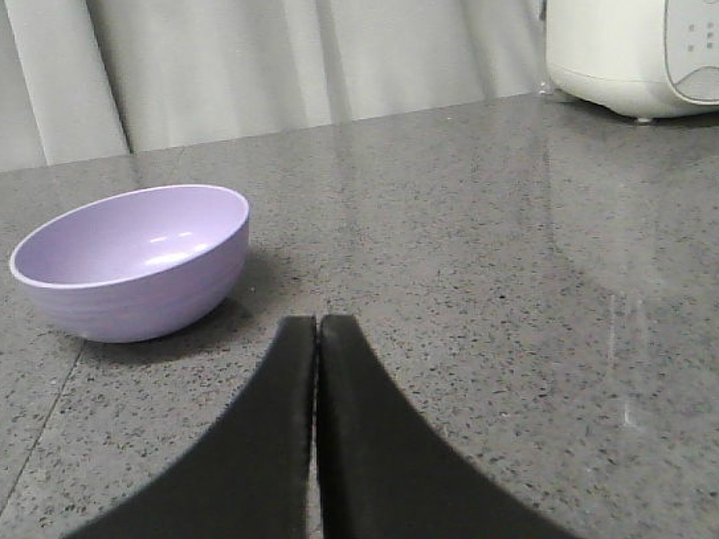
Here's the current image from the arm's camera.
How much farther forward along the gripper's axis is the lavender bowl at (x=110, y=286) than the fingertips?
17.9 centimetres
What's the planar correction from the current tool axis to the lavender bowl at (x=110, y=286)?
left by 9.8 centimetres and down by 8.1 centimetres
